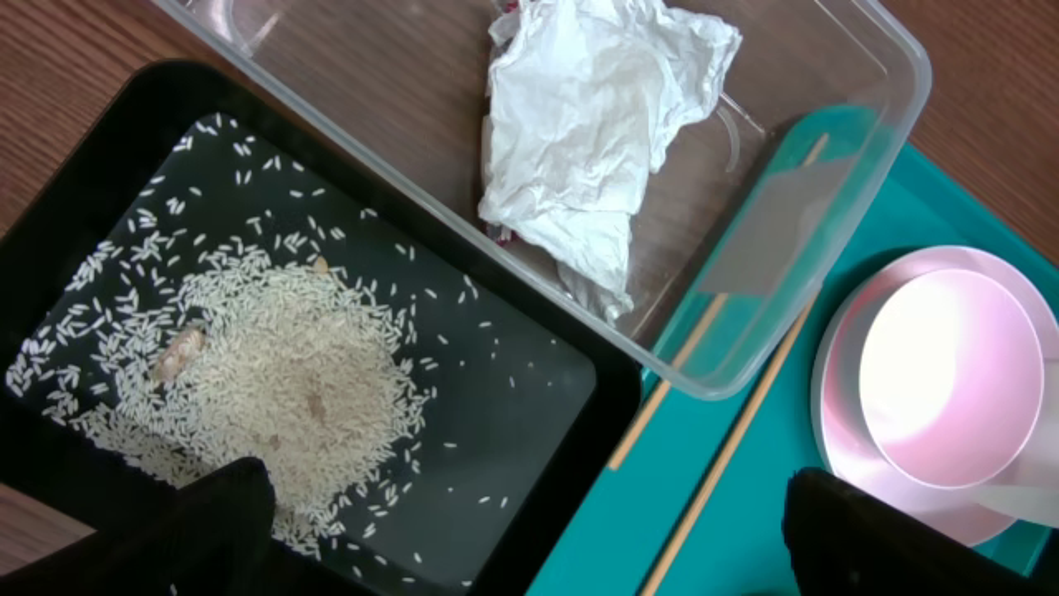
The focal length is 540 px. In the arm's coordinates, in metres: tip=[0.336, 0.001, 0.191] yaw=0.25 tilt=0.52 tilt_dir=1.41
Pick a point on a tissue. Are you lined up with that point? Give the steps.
Tissue: at (608, 72)
Spot straight below the gripper: (451, 367)
Offset right in the image ≈ 0.069 m
Offset up in the image ≈ 0.144 m
Image right, in the arm's axes = (cos(yaw), sin(yaw)) = (cos(0.25), sin(0.25)) = (0.969, 0.247)
Image up, in the arm's axes = (-sin(yaw), cos(yaw)) = (-0.247, 0.969)
Move = offset right · image right + offset up · image up = 0.069 · (0.969, 0.247) + 0.144 · (-0.247, 0.969) = (0.031, 0.157) m
New position = tip + move = (0.336, 0.001) + (0.031, 0.157) = (0.367, 0.158) m
Length of the move = √(0.031² + 0.157²) = 0.160 m
Lined up (within 0.02 m)? 0.160 ≥ 0.02, so no
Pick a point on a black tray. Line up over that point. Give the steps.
Black tray: at (535, 431)
Spot straight below the gripper: (451, 367)
Offset right in the image ≈ 0.045 m
Offset up in the image ≈ -0.035 m
Image right, in the arm's axes = (cos(yaw), sin(yaw)) = (cos(0.25), sin(0.25)) = (0.969, 0.247)
Image up, in the arm's axes = (-sin(yaw), cos(yaw)) = (-0.247, 0.969)
Move = offset right · image right + offset up · image up = 0.045 · (0.969, 0.247) + (-0.035) · (-0.247, 0.969) = (0.052, -0.023) m
New position = tip + move = (0.336, 0.001) + (0.052, -0.023) = (0.388, -0.022) m
Length of the move = √(0.052² + (-0.023)²) = 0.057 m
Lined up before moving (within 0.02 m)? 0.057 ≥ 0.02, so no
